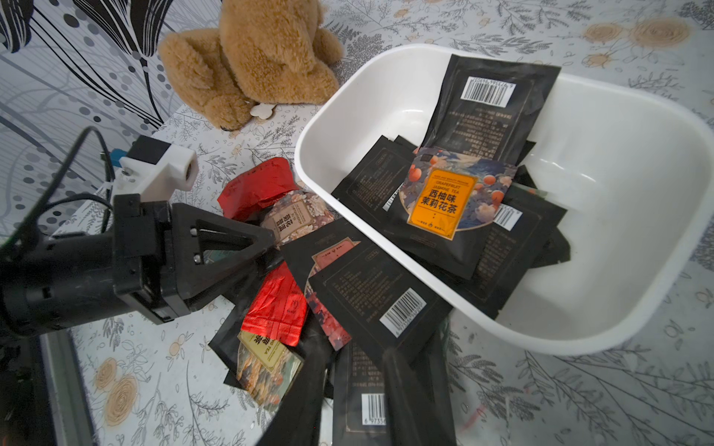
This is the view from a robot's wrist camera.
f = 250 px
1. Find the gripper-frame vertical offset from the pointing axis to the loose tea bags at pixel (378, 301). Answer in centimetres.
down by 4.1 cm
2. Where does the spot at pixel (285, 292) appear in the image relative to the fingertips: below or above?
above
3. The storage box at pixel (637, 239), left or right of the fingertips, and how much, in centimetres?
right by 16.6 cm
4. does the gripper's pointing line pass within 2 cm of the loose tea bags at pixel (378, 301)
no
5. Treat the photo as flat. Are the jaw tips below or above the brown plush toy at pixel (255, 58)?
below
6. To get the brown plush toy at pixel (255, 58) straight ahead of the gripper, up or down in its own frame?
up
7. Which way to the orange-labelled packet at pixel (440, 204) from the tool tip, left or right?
right
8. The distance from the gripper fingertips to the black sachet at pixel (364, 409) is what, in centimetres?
about 9.6 cm
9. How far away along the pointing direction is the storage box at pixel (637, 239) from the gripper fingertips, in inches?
about 2.6 in
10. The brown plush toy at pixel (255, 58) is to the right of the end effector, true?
no
